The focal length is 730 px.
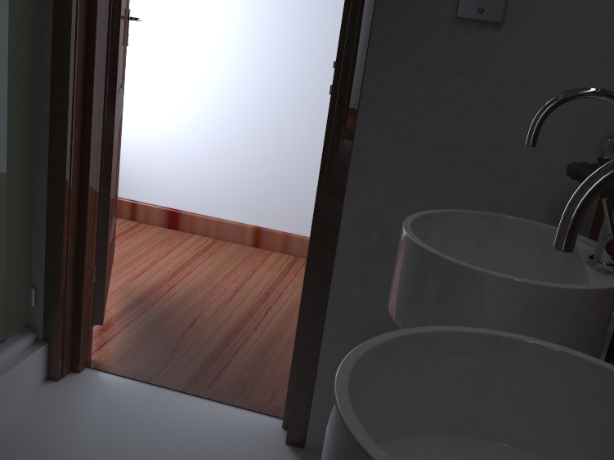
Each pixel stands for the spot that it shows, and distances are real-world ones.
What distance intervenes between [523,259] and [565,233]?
0.88 metres

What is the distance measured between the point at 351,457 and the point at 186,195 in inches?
124

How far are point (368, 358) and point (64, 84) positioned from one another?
1.47 meters

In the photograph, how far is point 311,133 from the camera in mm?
3496

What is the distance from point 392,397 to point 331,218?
1.02 meters

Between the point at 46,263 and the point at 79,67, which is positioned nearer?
the point at 79,67

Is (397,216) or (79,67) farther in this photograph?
(79,67)

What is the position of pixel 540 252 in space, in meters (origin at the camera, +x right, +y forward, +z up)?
(0.48, 1.52, -0.05)

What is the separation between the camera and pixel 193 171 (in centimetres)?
370

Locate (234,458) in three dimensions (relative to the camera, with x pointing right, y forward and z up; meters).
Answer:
(-0.20, 2.03, -0.64)

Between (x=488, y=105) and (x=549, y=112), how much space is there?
0.49 metres

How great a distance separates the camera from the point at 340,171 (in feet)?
6.14

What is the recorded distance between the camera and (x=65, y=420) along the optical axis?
6.85 feet

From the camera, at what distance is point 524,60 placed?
1.70 metres

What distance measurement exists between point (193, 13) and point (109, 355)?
70.4 inches

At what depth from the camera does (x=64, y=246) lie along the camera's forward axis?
214 cm

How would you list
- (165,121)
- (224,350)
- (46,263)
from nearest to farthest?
(46,263) < (224,350) < (165,121)

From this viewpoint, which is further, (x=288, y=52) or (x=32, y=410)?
(x=288, y=52)

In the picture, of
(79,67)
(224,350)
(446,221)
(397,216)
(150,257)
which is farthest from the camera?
(150,257)

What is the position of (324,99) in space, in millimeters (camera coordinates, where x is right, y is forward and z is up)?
(85, 3435, 620)

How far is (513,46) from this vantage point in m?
1.70

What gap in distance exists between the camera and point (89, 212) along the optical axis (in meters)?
2.18

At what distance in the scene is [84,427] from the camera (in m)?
2.07
